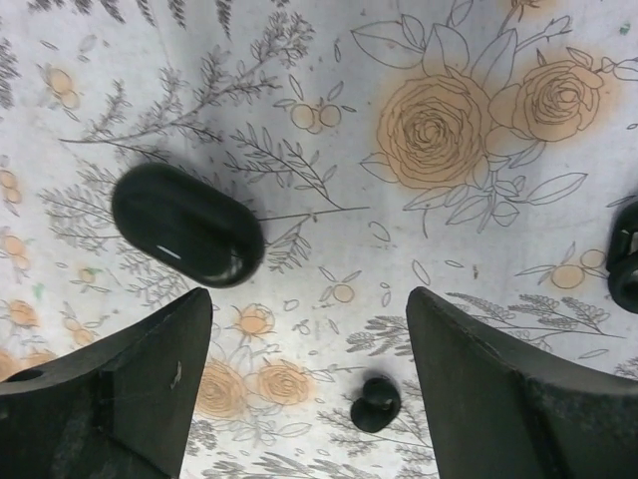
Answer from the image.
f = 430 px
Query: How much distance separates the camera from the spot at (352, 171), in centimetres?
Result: The camera is 16.9 cm from the spot at (352, 171).
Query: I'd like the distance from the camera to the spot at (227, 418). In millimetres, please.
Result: Close to 238 mm.
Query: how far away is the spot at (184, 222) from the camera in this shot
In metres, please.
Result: Around 0.167 m.
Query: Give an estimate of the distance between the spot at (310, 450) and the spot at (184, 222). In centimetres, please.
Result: About 14.8 cm, straight-line.
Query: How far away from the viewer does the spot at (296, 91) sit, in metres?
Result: Roughly 0.161 m from the viewpoint.
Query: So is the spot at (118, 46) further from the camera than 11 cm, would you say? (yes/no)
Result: yes
